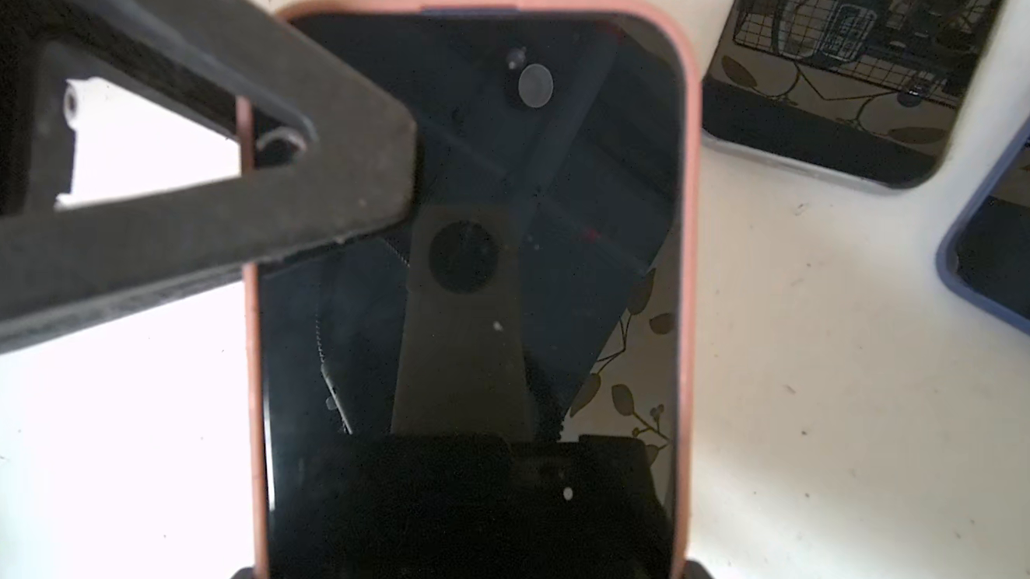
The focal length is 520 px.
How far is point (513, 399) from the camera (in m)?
0.088
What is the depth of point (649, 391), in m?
0.088
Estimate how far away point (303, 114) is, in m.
0.073
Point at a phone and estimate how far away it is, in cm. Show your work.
Pixel: (470, 349)
Edges: (252, 382), (690, 391)
Span in the image = √((690 − 252)² + (391 − 382)²) = 438 px
Real span ≈ 7.4 cm
Depth = focal length × real span ÷ span in the image = 520 × 7.4 ÷ 438 = 8.8 cm
